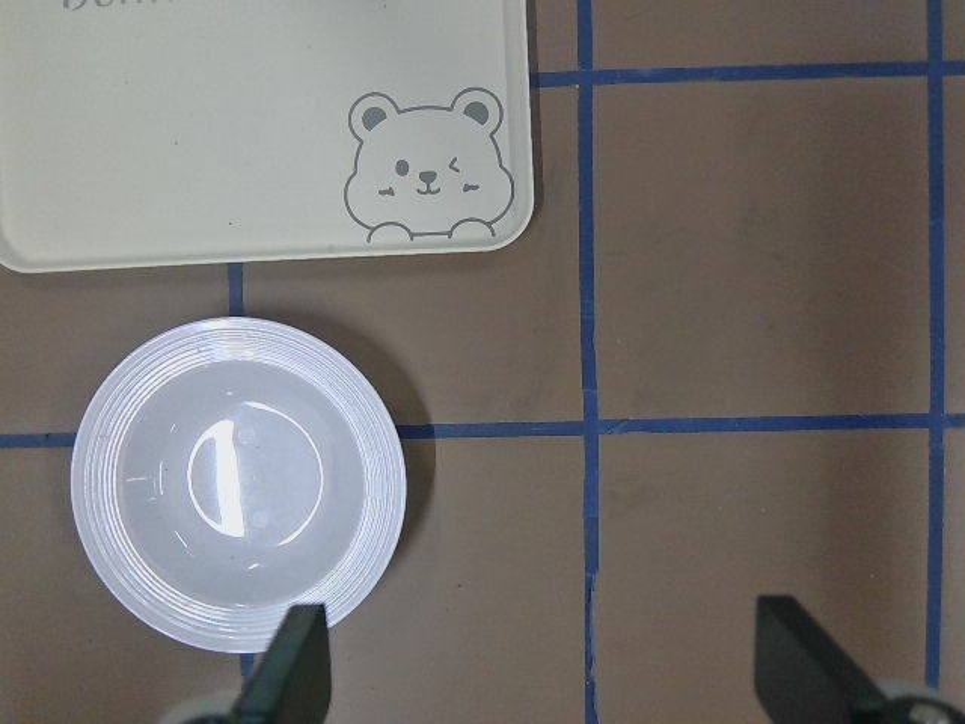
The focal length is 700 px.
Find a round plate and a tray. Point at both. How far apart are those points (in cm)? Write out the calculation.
Round plate: pixel (238, 471), depth ~ 48.0 cm
Tray: pixel (178, 131), depth ~ 47.4 cm
Difference across the image ~ 23.6 cm
Depth difference = 48.0 - 47.4 = 0.6 cm
Distance = sqrt(difference across the image**2 + depth difference**2) = sqrt(23.6**2 + 0.6**2) = 23.6 cm
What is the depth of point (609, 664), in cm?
48.4
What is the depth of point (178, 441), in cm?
47.5
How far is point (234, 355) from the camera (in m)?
0.461
